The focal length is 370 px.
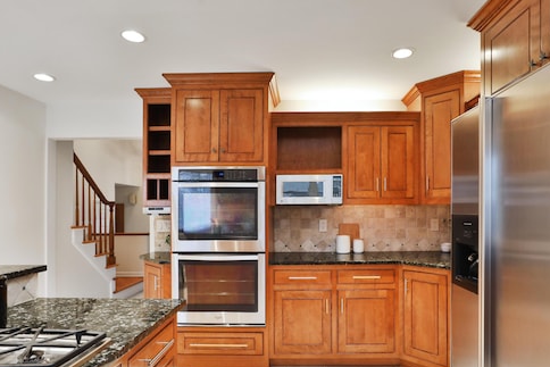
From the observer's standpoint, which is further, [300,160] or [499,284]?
[300,160]

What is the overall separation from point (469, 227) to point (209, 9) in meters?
1.81

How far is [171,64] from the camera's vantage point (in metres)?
2.98

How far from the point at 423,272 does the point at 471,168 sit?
136cm

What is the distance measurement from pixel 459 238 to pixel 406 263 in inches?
45.9

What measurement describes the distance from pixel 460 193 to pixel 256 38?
1592 mm

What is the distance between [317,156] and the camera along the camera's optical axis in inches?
150

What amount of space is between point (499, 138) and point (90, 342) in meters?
1.62

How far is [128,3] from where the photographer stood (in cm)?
214

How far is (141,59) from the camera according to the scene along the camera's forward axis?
2907mm

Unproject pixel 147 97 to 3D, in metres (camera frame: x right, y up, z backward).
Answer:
(-1.18, 0.80, -3.62)

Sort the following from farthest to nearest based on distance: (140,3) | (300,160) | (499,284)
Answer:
(300,160) → (140,3) → (499,284)

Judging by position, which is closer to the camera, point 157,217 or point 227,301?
point 227,301

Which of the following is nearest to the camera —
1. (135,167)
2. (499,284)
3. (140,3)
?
(499,284)

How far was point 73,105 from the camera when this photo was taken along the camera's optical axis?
13.4 ft

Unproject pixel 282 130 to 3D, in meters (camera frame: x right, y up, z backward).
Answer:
(0.09, 0.54, -3.89)

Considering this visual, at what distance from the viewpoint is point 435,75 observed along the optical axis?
3.08m

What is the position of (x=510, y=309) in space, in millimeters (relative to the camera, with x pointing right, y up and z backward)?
(923, -493, -1369)

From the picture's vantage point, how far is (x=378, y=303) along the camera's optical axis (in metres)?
3.04

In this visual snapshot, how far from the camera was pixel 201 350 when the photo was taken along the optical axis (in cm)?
305

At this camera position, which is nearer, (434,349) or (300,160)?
(434,349)

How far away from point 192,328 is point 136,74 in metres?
2.16

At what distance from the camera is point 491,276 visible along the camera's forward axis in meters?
1.50
